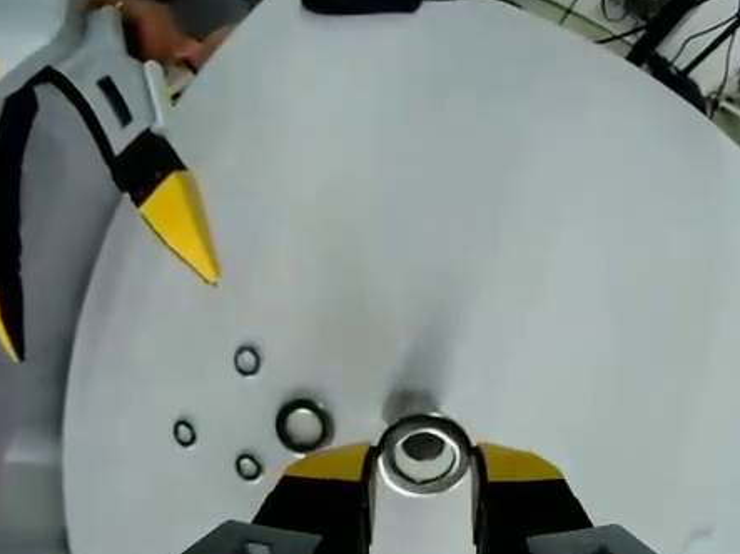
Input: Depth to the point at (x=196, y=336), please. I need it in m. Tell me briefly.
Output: The camera is 0.206 metres from the point at (x=196, y=336).
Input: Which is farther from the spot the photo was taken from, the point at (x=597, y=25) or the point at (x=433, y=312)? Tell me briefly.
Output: Farther: the point at (x=597, y=25)
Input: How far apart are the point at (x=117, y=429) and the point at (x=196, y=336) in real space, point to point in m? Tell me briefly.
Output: Around 0.107 metres, point to point.
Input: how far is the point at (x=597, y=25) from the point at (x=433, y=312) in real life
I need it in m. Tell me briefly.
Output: I'd say 1.691 metres.
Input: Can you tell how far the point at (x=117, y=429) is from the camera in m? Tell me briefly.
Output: About 0.195 metres from the camera.
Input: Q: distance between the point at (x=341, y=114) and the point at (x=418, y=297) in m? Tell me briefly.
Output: Close to 0.139 metres.
